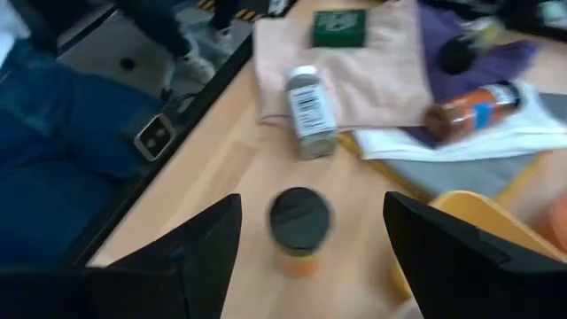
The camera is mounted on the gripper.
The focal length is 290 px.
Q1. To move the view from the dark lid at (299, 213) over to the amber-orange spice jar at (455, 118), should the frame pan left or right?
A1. right

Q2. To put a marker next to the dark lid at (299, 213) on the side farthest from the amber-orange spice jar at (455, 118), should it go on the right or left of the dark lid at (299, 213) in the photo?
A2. left

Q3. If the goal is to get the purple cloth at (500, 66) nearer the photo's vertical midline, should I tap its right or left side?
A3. right

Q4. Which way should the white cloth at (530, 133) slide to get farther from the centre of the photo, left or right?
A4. right

